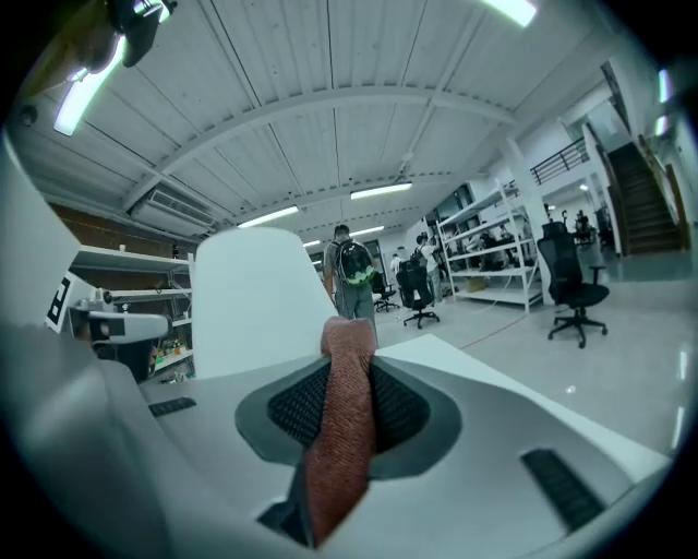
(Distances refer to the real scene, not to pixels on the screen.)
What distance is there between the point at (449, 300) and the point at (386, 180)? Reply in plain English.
The Euclidean distance from the point at (449, 300) to the point at (386, 180) measures 10.0 feet.

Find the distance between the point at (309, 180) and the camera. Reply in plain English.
The camera is separated from the point at (309, 180) by 8.7 feet.

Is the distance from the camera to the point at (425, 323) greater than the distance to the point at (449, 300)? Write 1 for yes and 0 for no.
0

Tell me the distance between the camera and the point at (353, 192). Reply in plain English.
The range from the camera to the point at (353, 192) is 8.9 feet.

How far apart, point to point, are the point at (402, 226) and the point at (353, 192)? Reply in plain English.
Taking depth into account, the point at (402, 226) and the point at (353, 192) are 10.0 feet apart.

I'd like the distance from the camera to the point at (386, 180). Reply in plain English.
The distance from the camera to the point at (386, 180) comes out to 10.1 feet.

